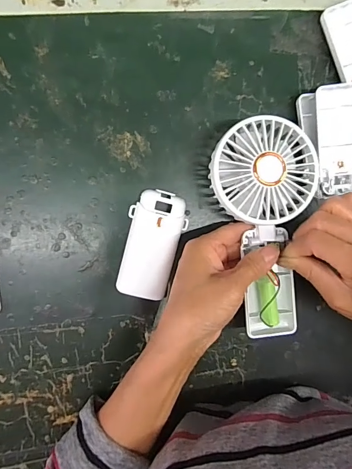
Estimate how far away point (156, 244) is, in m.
0.306
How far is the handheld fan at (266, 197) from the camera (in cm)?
30.7
